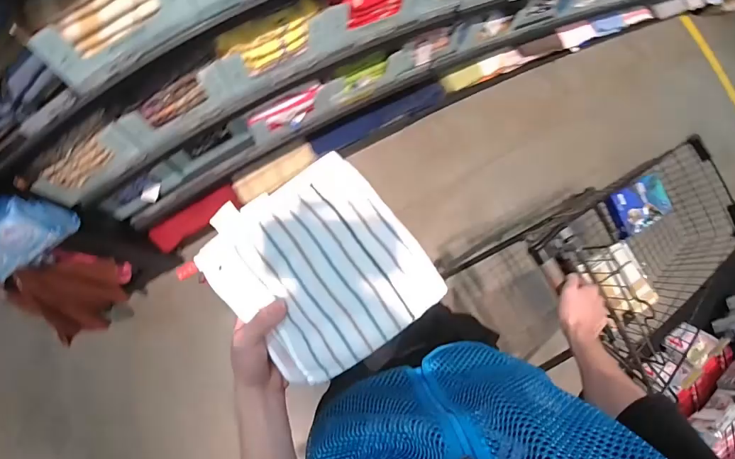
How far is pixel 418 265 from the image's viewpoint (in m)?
0.41

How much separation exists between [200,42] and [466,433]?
2.093ft

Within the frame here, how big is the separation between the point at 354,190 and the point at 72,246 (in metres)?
0.88

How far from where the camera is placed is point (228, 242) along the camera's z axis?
1.300 ft

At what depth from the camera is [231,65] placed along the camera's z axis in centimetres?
68.9

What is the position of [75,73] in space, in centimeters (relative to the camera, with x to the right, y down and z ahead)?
(-39.7, -22.0, 46.9)

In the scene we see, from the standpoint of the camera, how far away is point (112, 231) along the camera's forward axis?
103.5cm

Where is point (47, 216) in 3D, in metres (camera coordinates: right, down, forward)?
(-0.544, -0.035, 0.595)

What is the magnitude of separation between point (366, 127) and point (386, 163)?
0.539 ft

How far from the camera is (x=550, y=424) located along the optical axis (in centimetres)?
30.6

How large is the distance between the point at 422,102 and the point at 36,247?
1.23 metres

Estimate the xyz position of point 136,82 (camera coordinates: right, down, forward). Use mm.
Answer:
(-359, -234, 581)

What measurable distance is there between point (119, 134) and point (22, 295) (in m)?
0.52

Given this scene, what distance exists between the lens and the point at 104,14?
1.416 ft

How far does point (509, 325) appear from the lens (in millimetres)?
1522

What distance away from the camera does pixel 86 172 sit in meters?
0.68

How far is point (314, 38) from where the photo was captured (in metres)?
0.75
